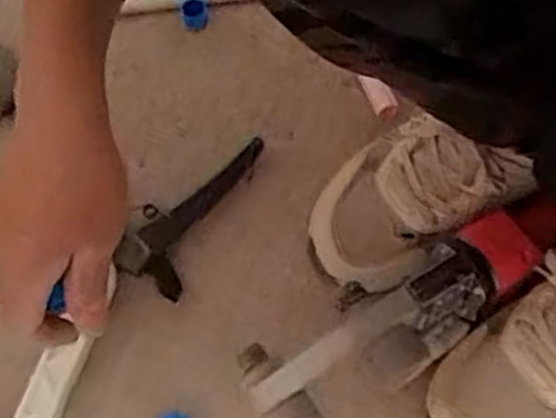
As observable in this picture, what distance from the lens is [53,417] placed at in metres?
0.550

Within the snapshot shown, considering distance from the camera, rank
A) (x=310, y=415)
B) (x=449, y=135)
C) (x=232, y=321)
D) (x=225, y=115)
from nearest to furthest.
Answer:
(x=310, y=415), (x=449, y=135), (x=232, y=321), (x=225, y=115)

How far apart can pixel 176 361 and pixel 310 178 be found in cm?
18.8

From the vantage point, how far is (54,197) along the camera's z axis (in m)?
0.433

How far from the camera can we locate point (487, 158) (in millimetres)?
536

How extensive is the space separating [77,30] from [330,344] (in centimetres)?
24.4

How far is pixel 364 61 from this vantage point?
0.439 meters

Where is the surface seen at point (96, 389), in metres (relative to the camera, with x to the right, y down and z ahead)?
(-0.134, 0.134, 0.583)

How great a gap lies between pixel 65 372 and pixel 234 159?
21.8cm

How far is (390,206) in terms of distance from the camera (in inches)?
22.64

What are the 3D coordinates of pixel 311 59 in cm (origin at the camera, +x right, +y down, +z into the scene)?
(3.1, -13.6, 70.6)

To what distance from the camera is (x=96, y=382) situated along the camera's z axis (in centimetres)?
58.5

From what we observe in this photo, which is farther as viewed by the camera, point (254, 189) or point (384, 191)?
point (254, 189)

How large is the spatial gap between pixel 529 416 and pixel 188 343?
25.1cm

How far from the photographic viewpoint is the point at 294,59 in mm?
716

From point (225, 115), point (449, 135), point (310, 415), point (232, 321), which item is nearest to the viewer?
point (310, 415)

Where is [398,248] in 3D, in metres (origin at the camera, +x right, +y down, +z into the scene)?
(0.088, 0.028, 0.565)

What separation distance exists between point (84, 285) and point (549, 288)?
0.994 ft

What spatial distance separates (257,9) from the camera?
2.446 ft

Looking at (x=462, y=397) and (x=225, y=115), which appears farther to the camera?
(x=225, y=115)

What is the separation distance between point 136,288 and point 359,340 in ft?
0.659

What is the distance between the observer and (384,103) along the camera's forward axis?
2.203ft

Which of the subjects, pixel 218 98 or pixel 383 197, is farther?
pixel 218 98
